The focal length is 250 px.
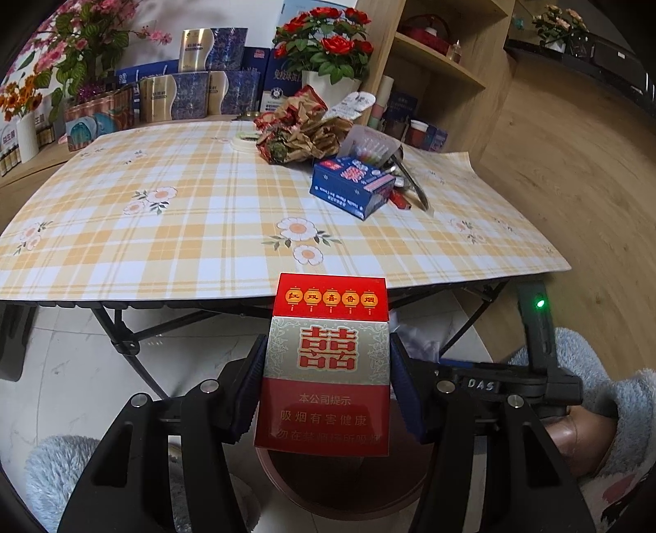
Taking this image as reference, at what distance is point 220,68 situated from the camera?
21.88 inches

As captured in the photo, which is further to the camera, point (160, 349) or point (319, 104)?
point (160, 349)

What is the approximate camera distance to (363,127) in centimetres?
27.9

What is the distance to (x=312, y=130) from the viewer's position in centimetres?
29.3

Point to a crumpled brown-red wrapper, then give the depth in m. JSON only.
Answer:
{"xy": [299, 135], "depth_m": 0.292}

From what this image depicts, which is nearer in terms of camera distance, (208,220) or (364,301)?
(364,301)

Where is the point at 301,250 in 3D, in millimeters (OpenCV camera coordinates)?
(-22, -20, 226)

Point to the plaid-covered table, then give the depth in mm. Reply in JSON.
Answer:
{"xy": [164, 230], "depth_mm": 202}

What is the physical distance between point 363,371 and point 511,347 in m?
0.93

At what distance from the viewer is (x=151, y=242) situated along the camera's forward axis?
189 millimetres

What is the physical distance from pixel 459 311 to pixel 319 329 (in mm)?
1011

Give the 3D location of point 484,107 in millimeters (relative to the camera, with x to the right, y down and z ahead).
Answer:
(578, -601, 636)

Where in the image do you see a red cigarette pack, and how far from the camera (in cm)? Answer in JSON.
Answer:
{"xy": [328, 394], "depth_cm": 9.5}

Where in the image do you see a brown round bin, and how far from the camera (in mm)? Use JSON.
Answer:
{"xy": [287, 488], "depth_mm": 190}

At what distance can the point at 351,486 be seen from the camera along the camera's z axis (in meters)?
0.32

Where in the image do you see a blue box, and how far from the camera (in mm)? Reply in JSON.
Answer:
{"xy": [352, 189], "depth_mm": 273}

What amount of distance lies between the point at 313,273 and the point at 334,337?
0.342 ft

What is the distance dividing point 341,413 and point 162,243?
0.20m

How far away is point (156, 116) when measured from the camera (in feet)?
1.86

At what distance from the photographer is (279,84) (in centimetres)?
70.0

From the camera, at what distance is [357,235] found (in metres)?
0.26

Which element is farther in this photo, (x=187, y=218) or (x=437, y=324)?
(x=437, y=324)
